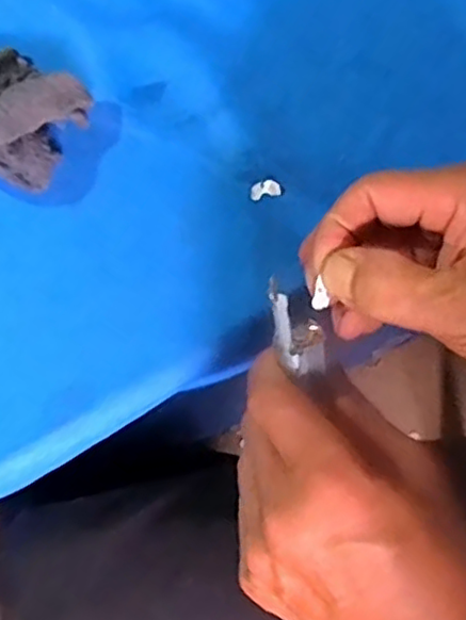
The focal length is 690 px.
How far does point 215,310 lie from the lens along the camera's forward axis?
382 mm

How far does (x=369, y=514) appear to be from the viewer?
0.820ft

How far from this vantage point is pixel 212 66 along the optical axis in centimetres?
43.0

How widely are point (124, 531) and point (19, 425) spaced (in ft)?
0.256

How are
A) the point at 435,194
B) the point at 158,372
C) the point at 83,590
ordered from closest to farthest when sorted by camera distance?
1. the point at 435,194
2. the point at 83,590
3. the point at 158,372

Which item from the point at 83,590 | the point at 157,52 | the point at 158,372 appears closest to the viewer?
the point at 83,590

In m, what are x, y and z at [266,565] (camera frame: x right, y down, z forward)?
(0.013, 0.097, 0.270)

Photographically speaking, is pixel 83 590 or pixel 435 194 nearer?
pixel 435 194

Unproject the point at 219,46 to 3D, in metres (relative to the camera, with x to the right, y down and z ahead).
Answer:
(-0.009, -0.171, 0.436)

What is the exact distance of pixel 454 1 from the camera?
1.459ft

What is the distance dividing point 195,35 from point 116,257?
0.525 ft

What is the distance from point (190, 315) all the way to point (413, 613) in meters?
0.189

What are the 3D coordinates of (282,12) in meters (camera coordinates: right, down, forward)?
(0.032, -0.197, 0.442)

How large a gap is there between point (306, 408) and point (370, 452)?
1.50 inches

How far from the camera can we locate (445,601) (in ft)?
0.838

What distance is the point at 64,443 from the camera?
1.200 ft

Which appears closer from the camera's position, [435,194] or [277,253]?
[435,194]

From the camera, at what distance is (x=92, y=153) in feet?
1.353

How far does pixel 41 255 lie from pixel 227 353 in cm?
12.2

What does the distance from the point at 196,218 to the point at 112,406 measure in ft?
0.378

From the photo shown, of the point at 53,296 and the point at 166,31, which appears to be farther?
the point at 166,31

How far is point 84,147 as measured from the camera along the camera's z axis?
414 mm

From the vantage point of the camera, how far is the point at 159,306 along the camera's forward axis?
386 mm
